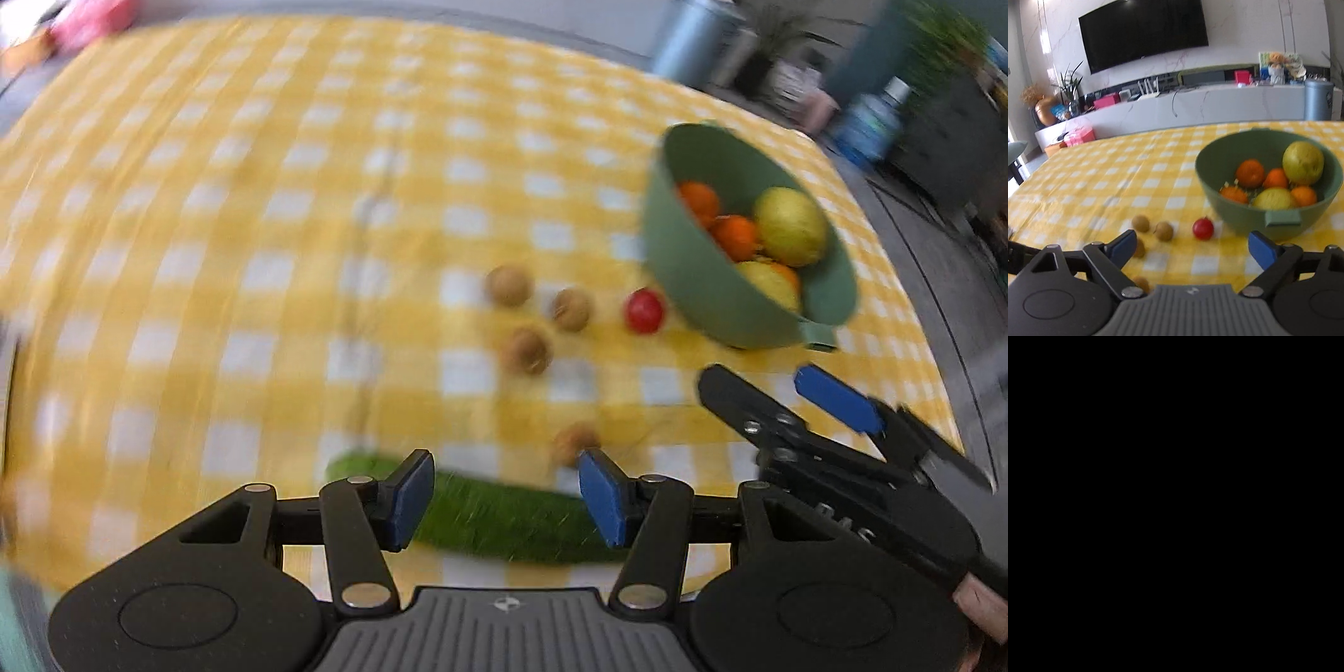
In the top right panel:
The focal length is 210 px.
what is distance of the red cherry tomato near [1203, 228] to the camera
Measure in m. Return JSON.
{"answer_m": 0.257}

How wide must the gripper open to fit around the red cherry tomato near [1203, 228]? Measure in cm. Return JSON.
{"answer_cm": 2.9}

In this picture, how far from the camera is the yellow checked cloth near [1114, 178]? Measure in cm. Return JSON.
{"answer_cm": 43.8}

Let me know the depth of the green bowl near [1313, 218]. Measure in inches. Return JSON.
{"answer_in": 7.6}

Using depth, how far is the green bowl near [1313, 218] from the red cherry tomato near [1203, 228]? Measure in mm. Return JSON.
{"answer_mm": 135}

